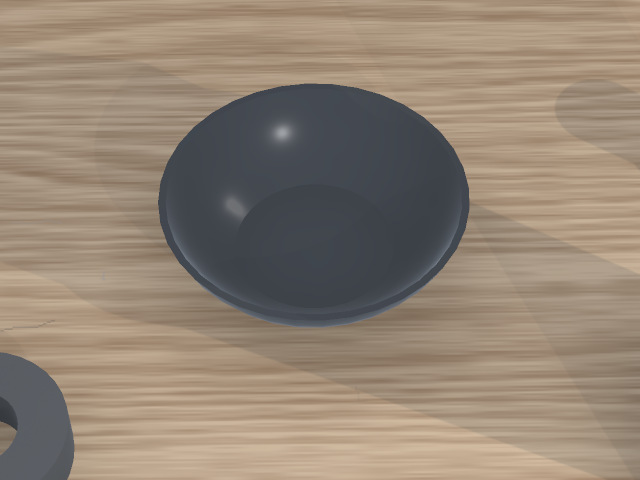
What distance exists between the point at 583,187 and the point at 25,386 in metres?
0.247

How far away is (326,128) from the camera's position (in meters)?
0.696

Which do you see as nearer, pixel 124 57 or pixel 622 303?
pixel 622 303

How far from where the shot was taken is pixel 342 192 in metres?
0.694

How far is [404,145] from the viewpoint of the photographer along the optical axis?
26.98 inches

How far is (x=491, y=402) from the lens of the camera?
63.3cm

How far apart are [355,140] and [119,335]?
5.08 inches

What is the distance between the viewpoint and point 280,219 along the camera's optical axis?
0.685 meters

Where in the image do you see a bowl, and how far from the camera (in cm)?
(313,204), 69.0 cm

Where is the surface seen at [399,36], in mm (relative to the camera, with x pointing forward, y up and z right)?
(758, 93, 36)

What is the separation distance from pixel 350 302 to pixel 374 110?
3.33 inches

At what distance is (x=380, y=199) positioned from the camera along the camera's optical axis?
2.262 feet

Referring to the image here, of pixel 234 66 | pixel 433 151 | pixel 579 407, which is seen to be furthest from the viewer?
pixel 234 66

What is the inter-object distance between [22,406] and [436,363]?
158mm

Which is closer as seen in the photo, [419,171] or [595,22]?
[419,171]

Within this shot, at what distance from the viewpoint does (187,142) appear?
0.671 m

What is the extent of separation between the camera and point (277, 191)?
69.5cm

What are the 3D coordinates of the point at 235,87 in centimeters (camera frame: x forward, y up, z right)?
(73.9, 6.8, -3.7)
